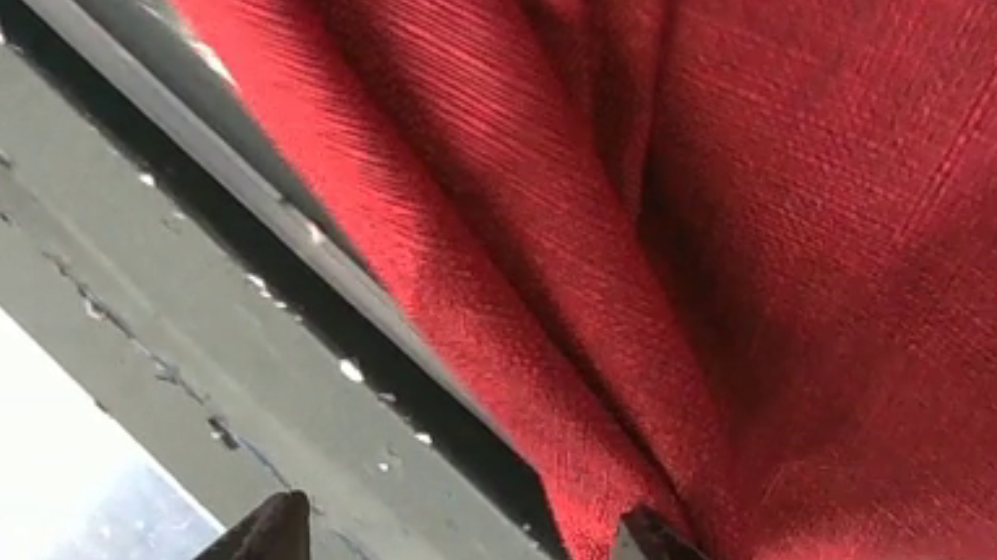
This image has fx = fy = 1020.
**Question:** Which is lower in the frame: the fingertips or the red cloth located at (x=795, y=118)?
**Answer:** The fingertips are lower in the frame.

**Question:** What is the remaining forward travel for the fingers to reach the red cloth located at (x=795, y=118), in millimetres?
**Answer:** The remaining forward travel before the fingers are even with the red cloth located at (x=795, y=118) is 15 millimetres.

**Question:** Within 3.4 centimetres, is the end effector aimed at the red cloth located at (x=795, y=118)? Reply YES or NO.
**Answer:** NO

